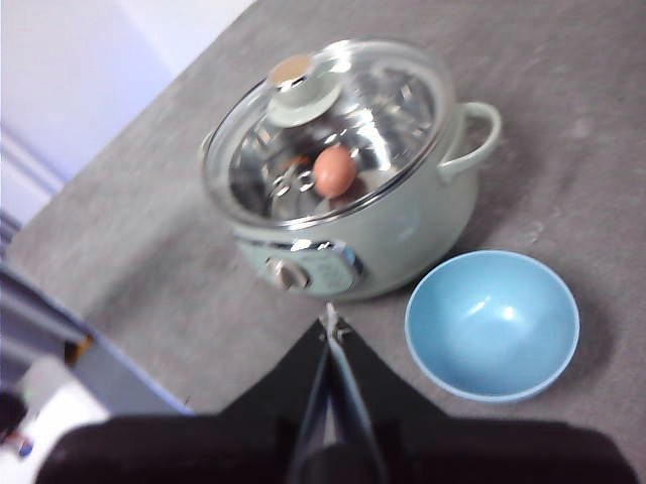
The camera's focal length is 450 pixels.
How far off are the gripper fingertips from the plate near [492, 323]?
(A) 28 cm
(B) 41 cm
(A)

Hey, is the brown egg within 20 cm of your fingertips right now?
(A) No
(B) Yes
(A)

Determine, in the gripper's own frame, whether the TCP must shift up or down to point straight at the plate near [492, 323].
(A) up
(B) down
(B)

